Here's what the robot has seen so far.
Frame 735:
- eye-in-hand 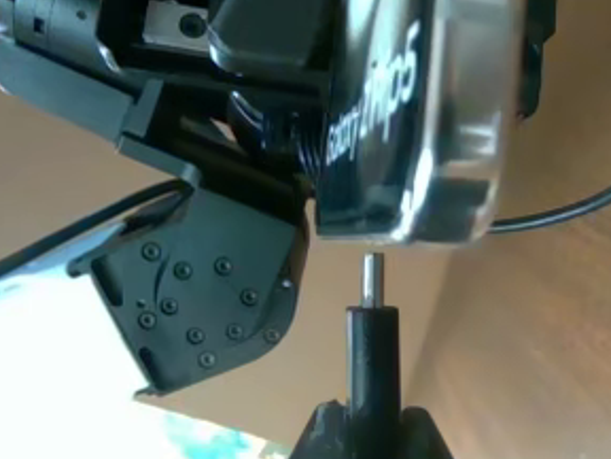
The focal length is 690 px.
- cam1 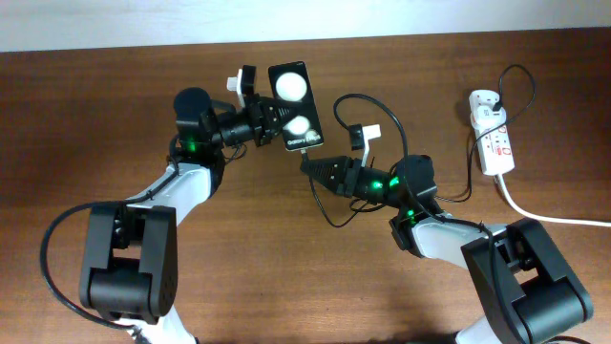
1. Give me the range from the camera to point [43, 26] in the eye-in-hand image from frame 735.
22.8 centimetres
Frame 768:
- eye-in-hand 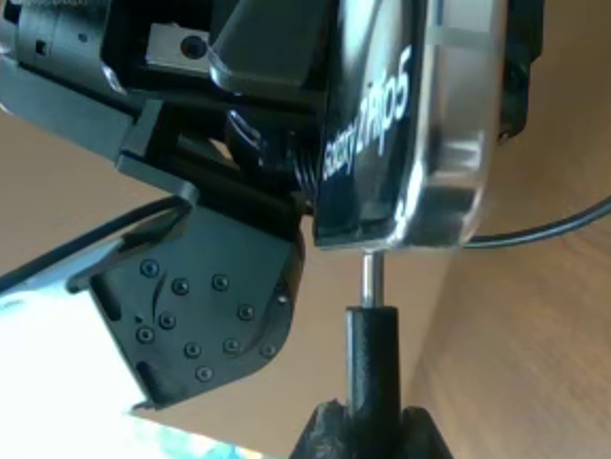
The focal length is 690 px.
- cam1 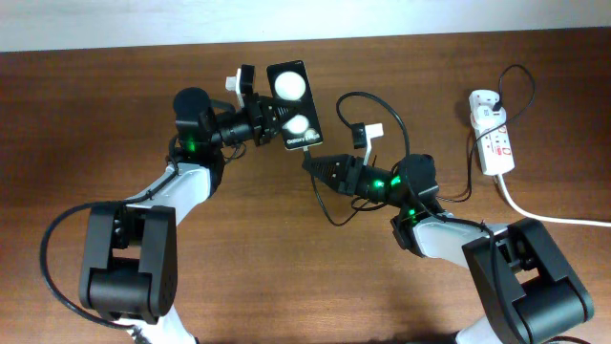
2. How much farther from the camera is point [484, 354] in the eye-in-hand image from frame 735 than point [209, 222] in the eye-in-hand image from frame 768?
41.2 centimetres
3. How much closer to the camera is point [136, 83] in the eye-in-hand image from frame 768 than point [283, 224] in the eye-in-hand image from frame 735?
6.2 centimetres
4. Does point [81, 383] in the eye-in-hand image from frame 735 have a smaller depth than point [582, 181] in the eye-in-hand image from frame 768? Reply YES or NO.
YES
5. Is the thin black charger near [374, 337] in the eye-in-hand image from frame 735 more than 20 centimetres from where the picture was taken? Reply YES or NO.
NO
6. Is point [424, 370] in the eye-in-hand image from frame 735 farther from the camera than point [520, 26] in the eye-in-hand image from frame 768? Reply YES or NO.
YES
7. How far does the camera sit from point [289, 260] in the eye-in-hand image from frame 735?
23.6 centimetres
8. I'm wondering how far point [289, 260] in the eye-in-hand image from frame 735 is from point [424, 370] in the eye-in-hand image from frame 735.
64.1 centimetres
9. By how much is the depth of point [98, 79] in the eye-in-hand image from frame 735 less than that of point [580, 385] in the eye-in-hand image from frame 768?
20.7 centimetres
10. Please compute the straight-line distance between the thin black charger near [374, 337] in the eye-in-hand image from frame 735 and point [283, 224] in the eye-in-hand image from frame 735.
13.8 centimetres
